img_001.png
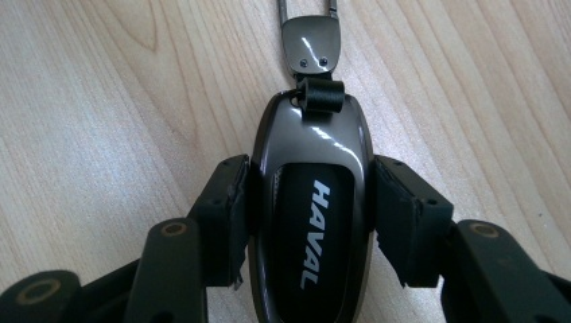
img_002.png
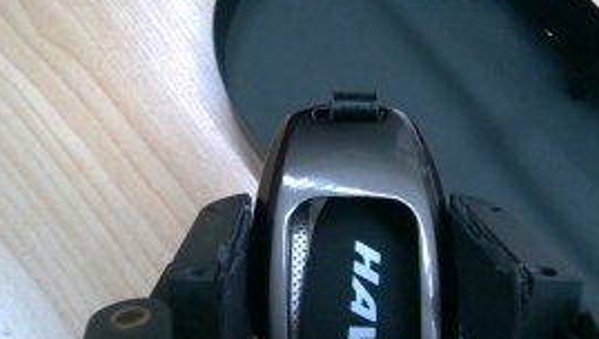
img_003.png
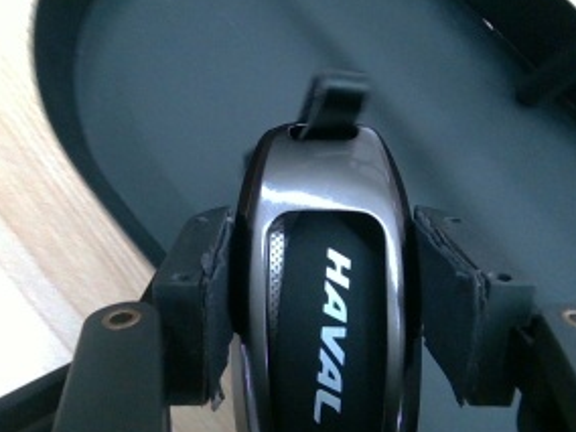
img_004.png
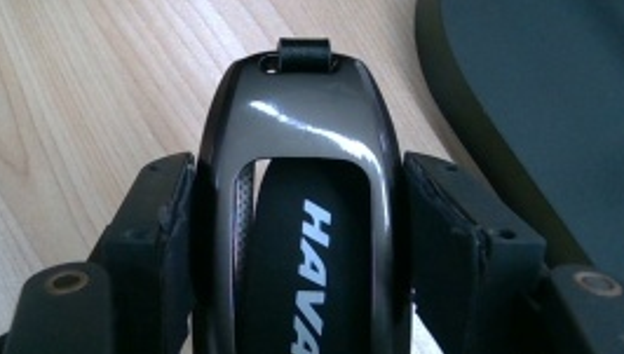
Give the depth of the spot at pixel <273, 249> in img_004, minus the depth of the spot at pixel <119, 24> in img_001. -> -2.4 centimeters
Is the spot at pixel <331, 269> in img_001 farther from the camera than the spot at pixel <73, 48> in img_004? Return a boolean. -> False
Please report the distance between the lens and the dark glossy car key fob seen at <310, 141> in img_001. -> 7.8 centimeters
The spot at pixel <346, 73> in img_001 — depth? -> 11.0 centimeters
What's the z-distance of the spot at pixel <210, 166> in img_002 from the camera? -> 22.2 centimeters
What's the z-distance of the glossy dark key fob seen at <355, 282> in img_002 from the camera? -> 8.4 centimeters
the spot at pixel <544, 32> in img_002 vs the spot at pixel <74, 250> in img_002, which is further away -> The spot at pixel <544, 32> in img_002
